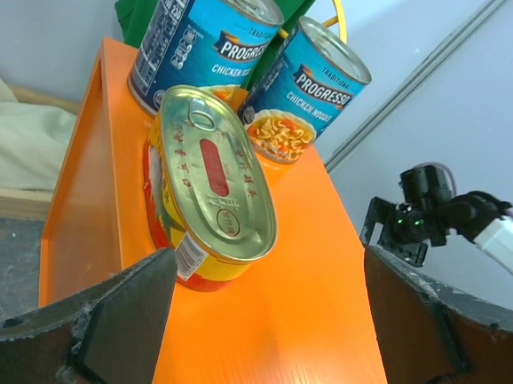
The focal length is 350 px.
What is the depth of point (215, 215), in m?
0.198
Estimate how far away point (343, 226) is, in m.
0.349
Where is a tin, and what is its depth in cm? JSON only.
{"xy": [316, 74], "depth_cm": 28.1}
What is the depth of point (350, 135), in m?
1.089
